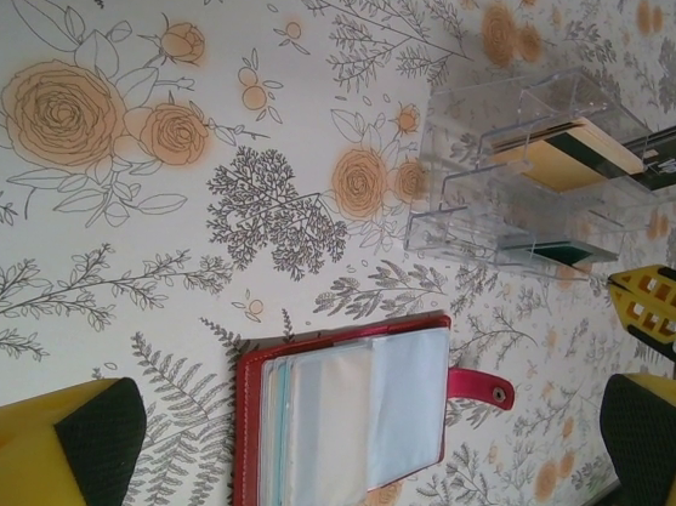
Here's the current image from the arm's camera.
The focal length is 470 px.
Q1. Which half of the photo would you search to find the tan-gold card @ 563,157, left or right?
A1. Right.

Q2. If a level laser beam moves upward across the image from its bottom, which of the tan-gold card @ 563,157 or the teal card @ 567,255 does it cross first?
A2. The teal card.

